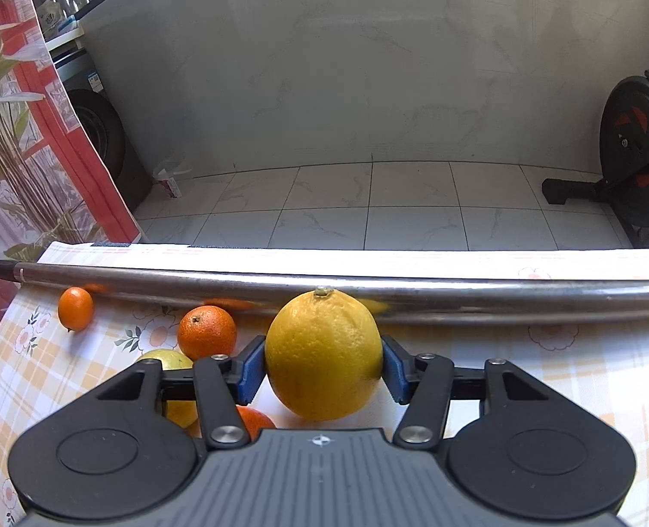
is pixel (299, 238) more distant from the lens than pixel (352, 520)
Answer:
Yep.
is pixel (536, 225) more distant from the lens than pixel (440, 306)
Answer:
Yep.
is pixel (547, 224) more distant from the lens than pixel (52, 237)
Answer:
Yep.
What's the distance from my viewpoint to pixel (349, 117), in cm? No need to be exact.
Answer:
In camera coordinates, pixel (349, 117) has a depth of 108cm.
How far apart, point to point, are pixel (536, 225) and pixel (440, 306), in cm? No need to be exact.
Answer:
The vector from pixel (536, 225) to pixel (440, 306) has a length of 93cm.
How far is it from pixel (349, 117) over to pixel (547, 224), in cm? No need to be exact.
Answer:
A string stretched from pixel (349, 117) to pixel (547, 224) would measure 78cm.
